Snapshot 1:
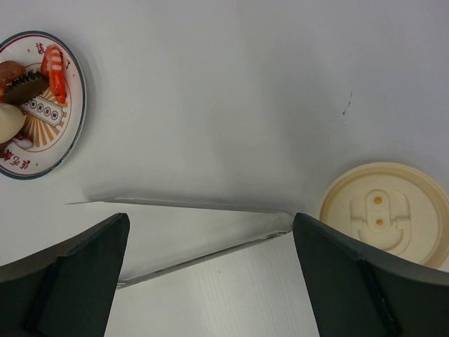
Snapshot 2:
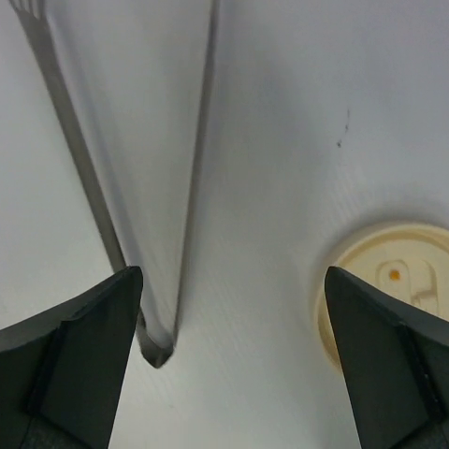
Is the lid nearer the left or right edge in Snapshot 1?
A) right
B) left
A)

